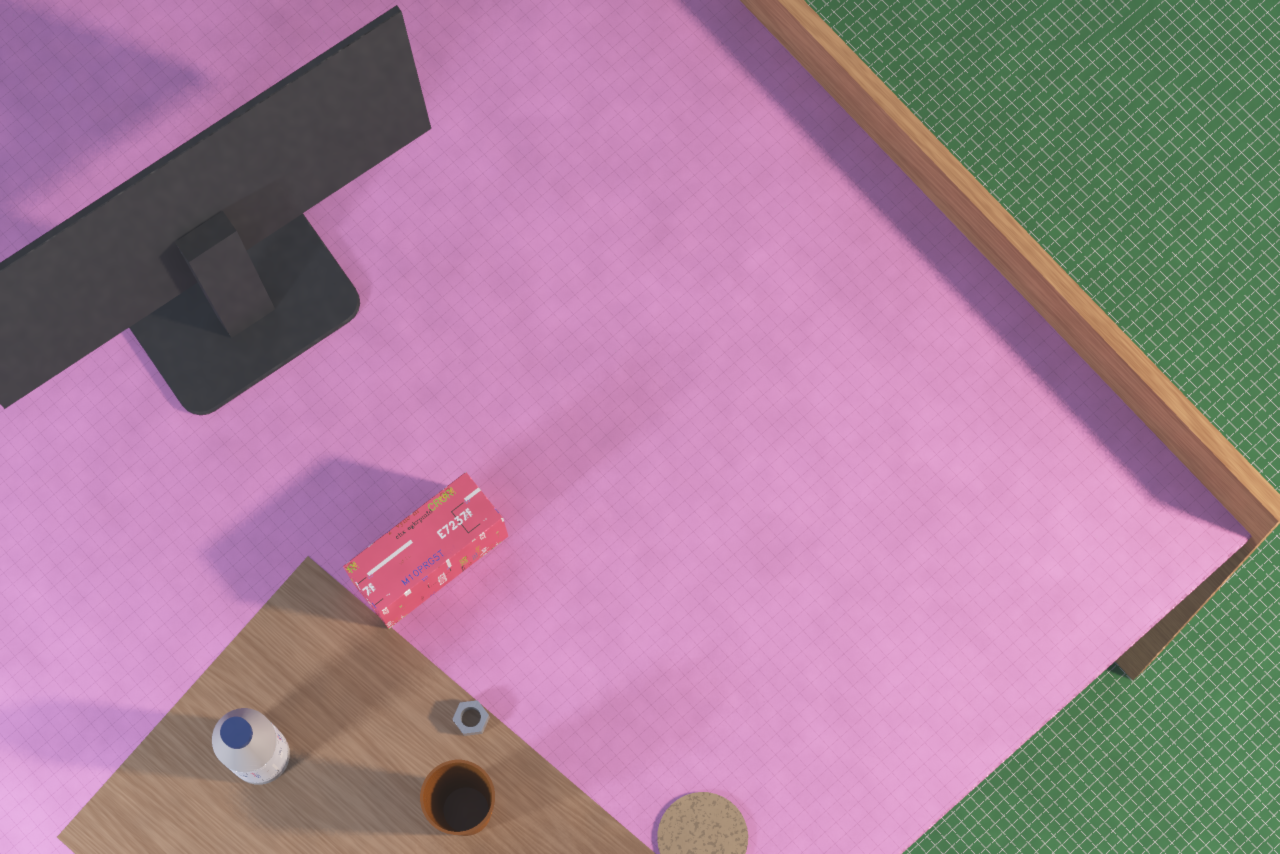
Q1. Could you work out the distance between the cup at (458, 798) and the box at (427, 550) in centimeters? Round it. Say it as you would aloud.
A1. Twenty-six centimetres

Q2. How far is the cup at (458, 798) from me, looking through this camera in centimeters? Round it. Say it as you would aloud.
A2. Two hundred ninety-nine centimetres

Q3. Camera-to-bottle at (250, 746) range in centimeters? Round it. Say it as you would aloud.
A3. Two hundred eighty-six centimetres

